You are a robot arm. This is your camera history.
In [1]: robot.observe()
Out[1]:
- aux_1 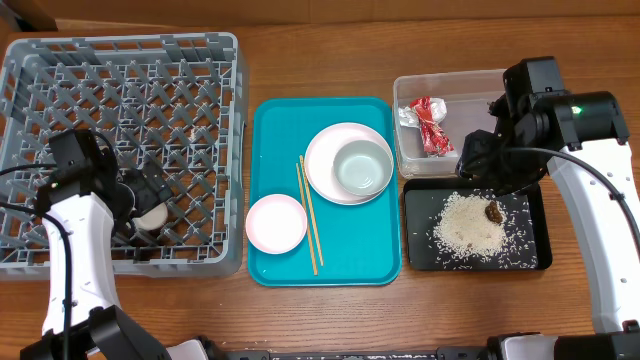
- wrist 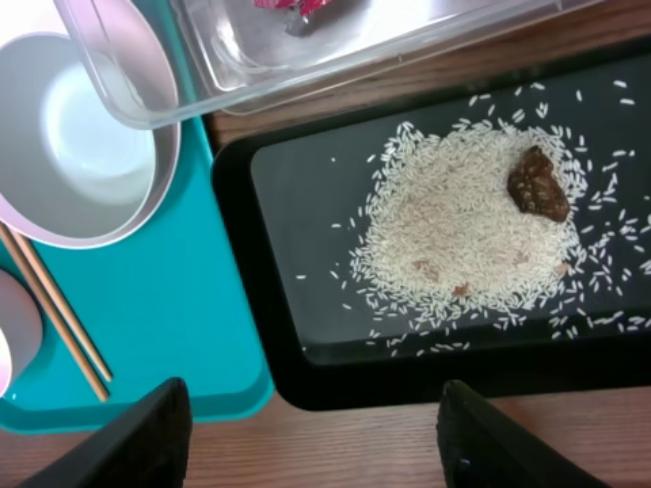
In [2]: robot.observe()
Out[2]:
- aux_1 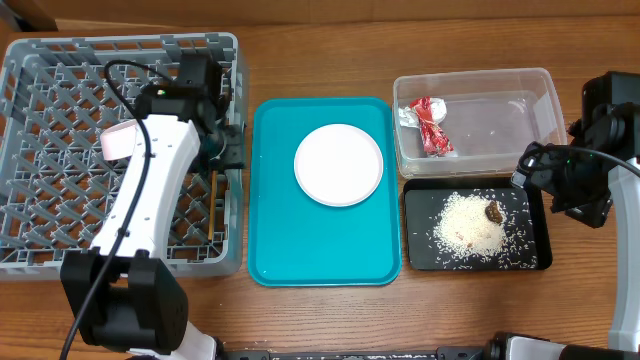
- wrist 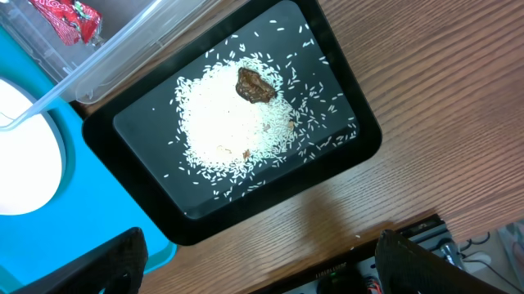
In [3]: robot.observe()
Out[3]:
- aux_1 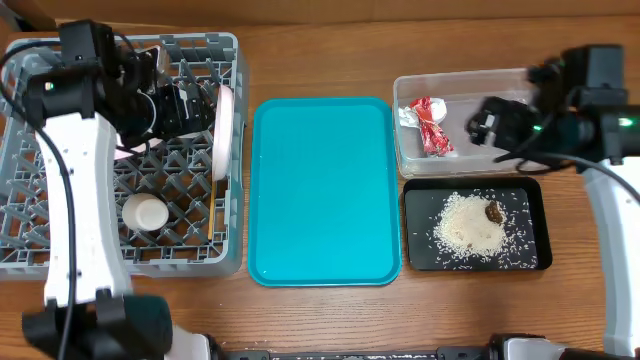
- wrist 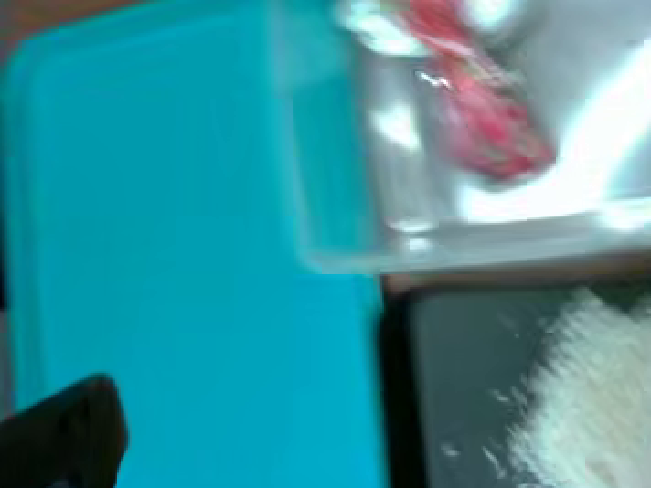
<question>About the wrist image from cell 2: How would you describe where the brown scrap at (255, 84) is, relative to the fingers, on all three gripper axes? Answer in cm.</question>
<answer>1 cm left, 1 cm up, 21 cm forward.</answer>
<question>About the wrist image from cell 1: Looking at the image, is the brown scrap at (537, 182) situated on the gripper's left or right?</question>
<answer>Right.</answer>
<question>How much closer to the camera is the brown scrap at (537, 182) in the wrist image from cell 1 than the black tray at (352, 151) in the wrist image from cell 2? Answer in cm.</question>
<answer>5 cm.</answer>
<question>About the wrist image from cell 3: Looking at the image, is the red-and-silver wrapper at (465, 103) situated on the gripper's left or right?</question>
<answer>Right.</answer>
